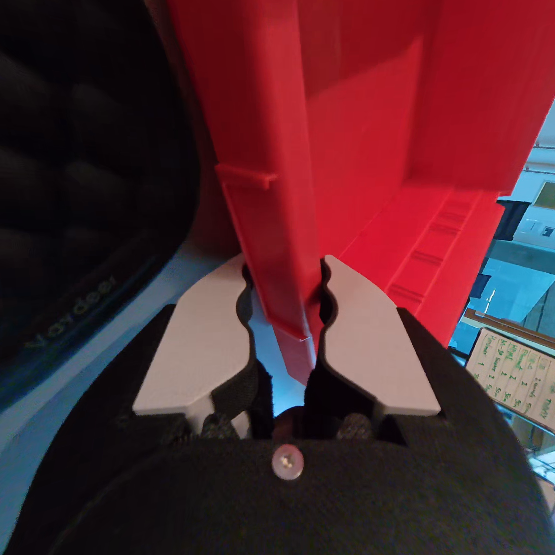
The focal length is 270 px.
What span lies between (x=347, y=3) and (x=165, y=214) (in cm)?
14.3

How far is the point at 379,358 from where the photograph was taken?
74 mm

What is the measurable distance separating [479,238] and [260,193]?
0.230 metres

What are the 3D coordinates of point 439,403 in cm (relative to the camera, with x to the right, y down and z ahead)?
(3.9, 3.0, 6.3)

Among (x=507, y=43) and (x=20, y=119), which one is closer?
(x=20, y=119)

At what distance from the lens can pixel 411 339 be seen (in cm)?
8.0

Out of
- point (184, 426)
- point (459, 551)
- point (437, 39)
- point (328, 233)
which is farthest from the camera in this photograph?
point (437, 39)

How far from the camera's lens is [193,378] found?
7.0 cm

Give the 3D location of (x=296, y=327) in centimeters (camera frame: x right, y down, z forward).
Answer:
(0.9, 2.3, 12.5)

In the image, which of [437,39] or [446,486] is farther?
[437,39]

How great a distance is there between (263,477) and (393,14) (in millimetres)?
244

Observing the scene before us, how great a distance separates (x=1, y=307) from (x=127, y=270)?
2.7 centimetres

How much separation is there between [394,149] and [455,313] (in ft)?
0.513

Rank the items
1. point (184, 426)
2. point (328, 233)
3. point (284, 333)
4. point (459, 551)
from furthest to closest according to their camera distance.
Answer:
point (328, 233), point (284, 333), point (184, 426), point (459, 551)

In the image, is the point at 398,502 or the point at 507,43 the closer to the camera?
the point at 398,502

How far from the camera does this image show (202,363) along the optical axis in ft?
0.243

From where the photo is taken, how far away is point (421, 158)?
291mm

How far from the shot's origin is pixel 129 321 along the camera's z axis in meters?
0.108

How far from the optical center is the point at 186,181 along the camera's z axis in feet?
0.290

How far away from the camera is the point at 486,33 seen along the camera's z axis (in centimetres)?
20.8

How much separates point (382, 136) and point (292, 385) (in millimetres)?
227

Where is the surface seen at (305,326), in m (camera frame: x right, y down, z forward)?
(0.013, 0.022, 0.121)

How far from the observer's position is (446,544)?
40 millimetres
